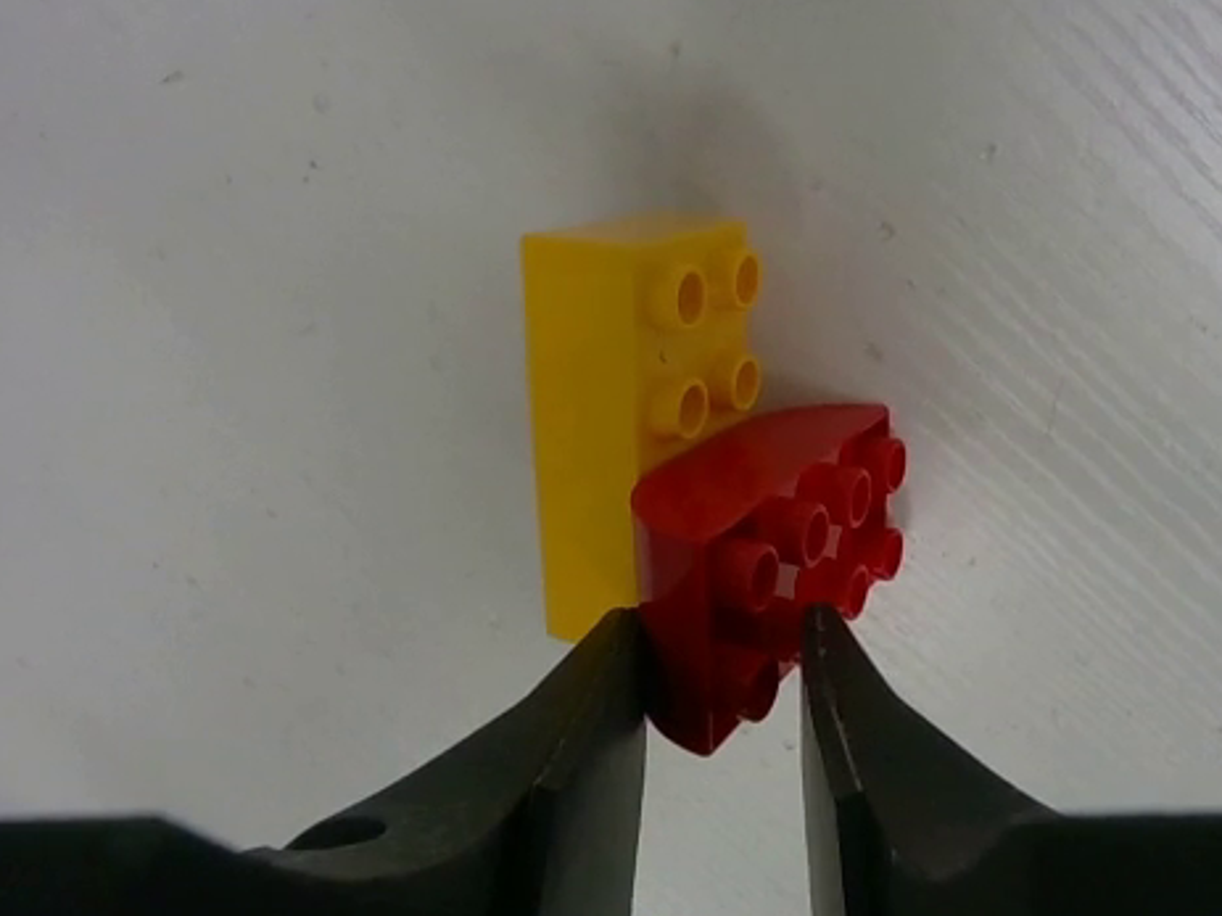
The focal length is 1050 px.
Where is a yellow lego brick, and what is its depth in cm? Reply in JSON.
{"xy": [642, 368], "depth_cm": 14.2}
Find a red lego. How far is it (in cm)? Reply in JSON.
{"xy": [761, 526], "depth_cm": 14.4}
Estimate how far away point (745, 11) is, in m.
0.160
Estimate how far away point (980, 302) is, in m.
0.169
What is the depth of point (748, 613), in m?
0.141
